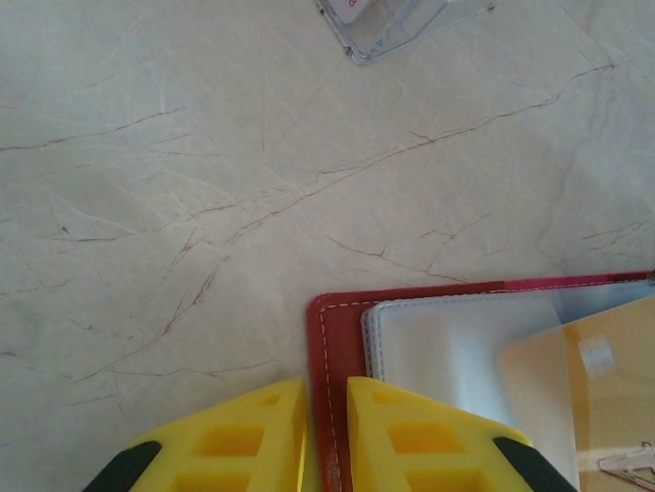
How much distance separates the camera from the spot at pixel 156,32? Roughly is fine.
Depth: 4in.
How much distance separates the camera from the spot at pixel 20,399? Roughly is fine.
Depth: 3in.
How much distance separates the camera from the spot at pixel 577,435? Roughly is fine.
Depth: 4in.
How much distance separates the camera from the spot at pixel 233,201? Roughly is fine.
Depth: 4in.
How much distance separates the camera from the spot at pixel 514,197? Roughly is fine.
Depth: 5in.
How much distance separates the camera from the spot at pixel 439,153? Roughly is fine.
Depth: 5in.
